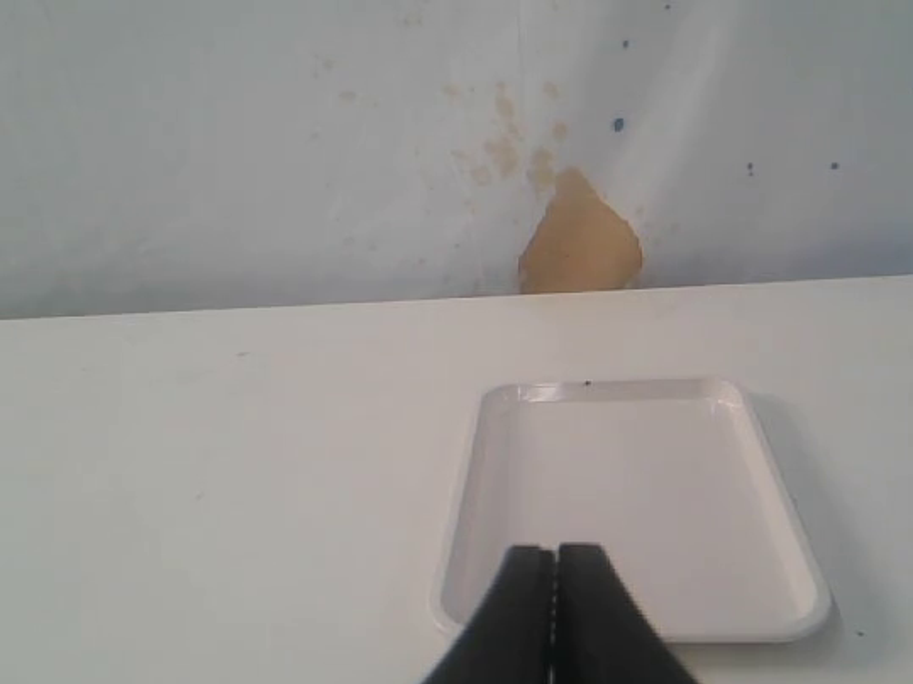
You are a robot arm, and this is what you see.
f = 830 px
| jaw tips to the tray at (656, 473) forward along the tool axis | 32.3 cm |
| left or right from the jaws to the tray | Right |
